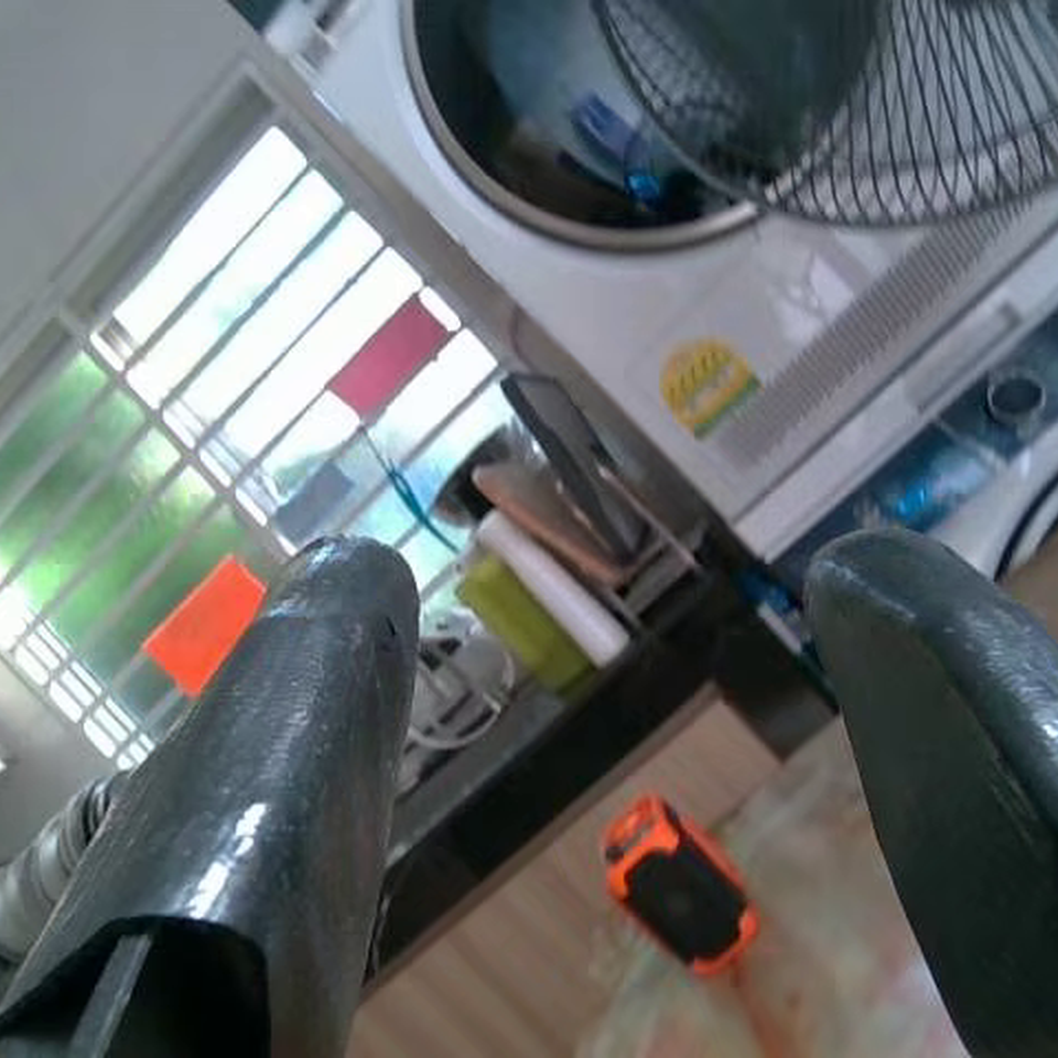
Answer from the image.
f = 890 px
Query: Please report the distance between the lens and the round yellow-and-green sticker seen at (708,389).
1. 32.9 centimeters
2. 87.3 centimeters
3. 53.6 centimeters
4. 142.3 centimeters
Result: 2. 87.3 centimeters
Query: Tell me the distance between the round yellow-and-green sticker seen at (708,389) and the washing machine seen at (774,309).
1. 9.7 centimeters
2. 47.3 centimeters
3. 16.5 centimeters
4. 28.0 centimeters
Result: 1. 9.7 centimeters
Query: narrower than 5 centimeters, the round yellow-and-green sticker seen at (708,389)?
1. Yes
2. No
Result: 2. No
